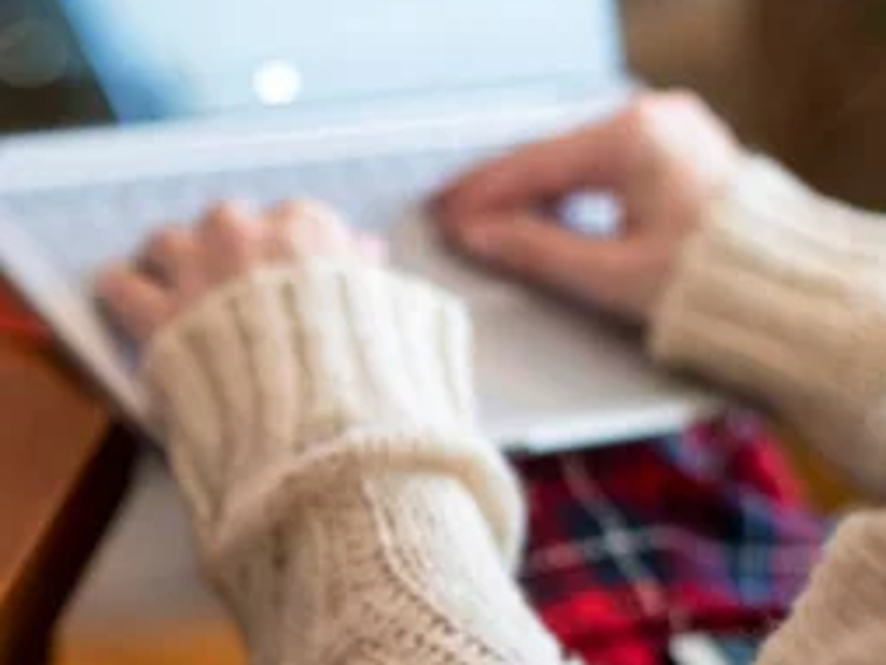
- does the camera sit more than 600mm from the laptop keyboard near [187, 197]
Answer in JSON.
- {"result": true}
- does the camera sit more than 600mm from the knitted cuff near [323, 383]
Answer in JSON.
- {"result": true}
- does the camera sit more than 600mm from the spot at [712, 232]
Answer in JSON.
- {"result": true}
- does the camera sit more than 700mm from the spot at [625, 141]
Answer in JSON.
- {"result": true}
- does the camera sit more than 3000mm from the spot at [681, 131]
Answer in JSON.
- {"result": false}
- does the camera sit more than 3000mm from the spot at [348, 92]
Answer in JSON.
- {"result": false}
